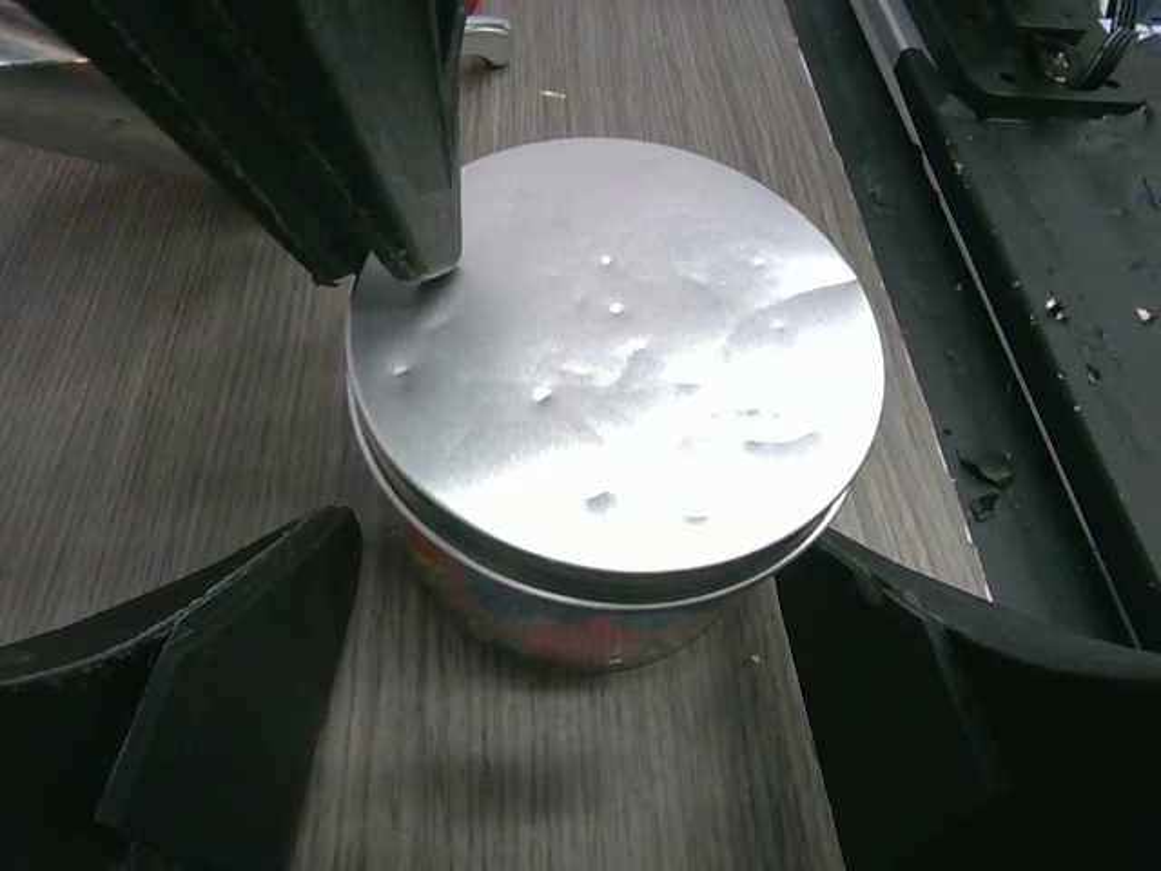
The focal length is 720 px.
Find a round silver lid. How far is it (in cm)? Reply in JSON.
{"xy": [617, 363], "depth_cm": 10.3}
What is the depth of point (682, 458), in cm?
9.6
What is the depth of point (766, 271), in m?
0.114
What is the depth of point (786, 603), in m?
0.141
